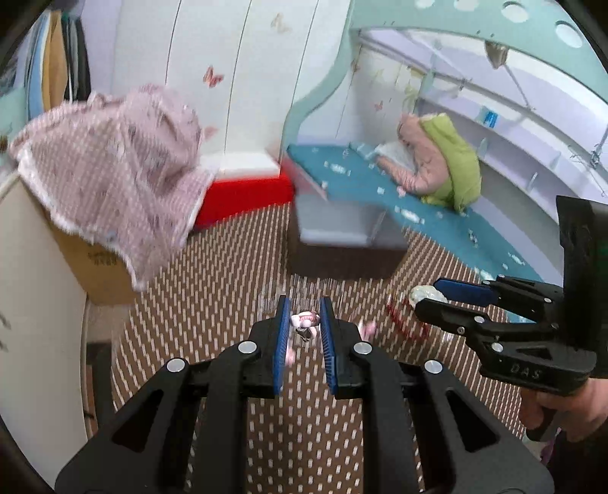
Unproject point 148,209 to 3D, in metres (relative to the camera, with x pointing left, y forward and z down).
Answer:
(0.507, 0.632, -0.114)

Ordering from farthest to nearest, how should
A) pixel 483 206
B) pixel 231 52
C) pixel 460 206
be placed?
1. pixel 483 206
2. pixel 460 206
3. pixel 231 52

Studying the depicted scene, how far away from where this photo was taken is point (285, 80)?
1.18 m

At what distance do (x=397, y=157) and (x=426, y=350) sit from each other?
4.581ft

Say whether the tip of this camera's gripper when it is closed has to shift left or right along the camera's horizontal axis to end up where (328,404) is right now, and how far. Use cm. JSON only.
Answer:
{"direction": "right", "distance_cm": 2.2}

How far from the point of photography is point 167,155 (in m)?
0.75

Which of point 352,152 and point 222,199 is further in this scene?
point 352,152

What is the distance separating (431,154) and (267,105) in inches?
40.82

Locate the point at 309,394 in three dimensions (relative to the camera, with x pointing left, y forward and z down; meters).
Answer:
(-0.005, 0.183, 0.138)

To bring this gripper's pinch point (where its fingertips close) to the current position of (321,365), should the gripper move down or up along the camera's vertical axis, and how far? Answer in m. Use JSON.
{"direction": "down", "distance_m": 0.085}

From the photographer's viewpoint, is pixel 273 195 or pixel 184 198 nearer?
pixel 184 198

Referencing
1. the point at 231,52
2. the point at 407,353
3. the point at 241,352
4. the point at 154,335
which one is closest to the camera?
the point at 241,352

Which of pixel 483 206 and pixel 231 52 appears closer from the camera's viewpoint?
pixel 231 52

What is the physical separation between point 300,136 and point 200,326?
1.52m

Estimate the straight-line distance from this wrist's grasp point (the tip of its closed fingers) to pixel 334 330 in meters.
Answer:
0.05

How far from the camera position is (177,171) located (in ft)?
3.09

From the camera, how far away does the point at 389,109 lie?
1.58m

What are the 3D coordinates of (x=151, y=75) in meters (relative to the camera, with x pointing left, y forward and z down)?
(0.834, 0.805, -0.924)

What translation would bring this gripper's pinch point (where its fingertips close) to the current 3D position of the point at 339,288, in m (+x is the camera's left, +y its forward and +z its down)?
(-0.045, 0.160, 0.021)

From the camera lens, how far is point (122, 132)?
0.45m

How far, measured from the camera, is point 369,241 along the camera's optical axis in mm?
261

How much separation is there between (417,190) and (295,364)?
1.32 meters

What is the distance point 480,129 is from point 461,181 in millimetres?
581

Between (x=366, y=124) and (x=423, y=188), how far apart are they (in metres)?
0.77

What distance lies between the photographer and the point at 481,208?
53.77 inches

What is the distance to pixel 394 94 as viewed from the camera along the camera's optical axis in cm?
149.1

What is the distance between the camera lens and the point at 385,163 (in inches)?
55.60
